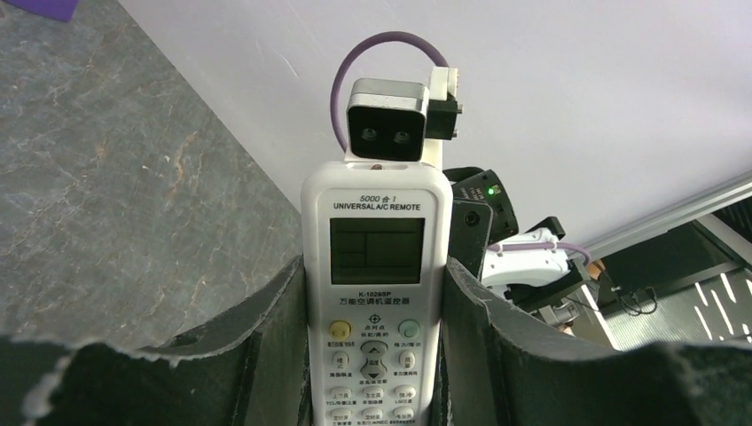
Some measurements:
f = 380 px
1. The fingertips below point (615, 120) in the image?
yep
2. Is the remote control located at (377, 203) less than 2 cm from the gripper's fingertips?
nope
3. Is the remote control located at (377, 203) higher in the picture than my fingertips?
yep
